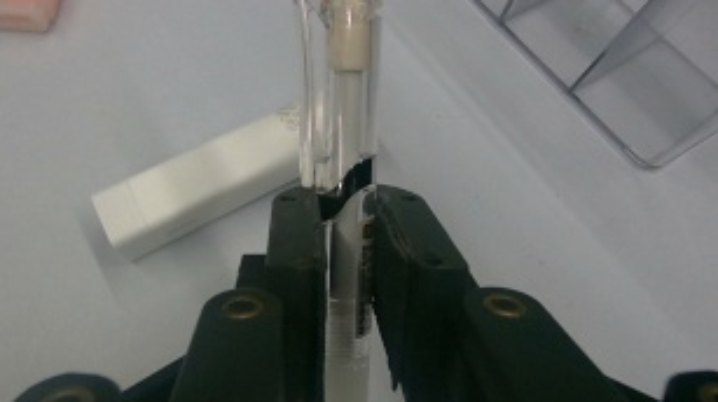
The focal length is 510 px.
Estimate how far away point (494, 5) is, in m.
0.21
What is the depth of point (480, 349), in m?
0.06
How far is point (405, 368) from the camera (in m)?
0.08
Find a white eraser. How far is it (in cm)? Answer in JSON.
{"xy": [197, 192], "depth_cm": 15.5}
